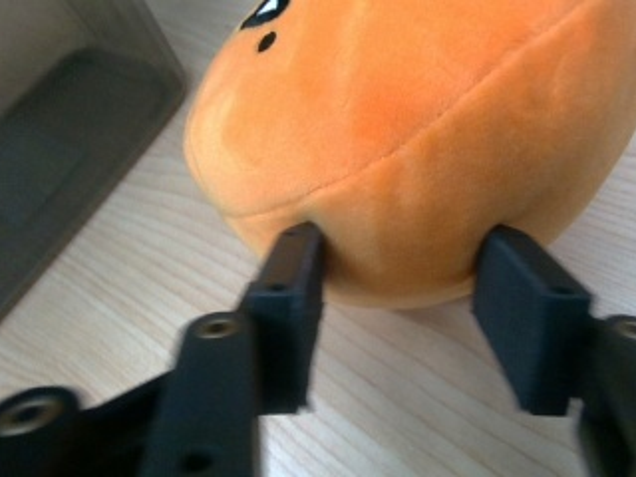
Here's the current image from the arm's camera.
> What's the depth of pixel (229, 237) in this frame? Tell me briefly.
From the lens, pixel (229, 237) is about 200 mm away.
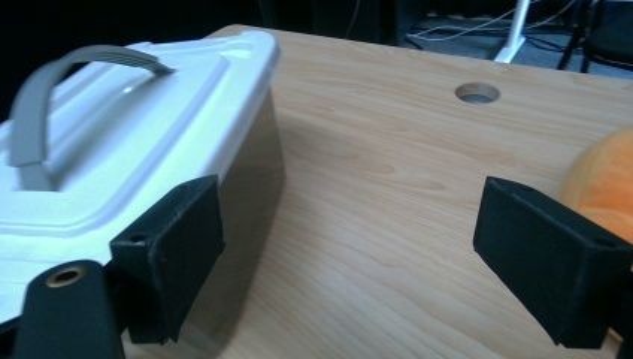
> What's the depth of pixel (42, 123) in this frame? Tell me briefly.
From the lens, pixel (42, 123) is about 156 mm away.
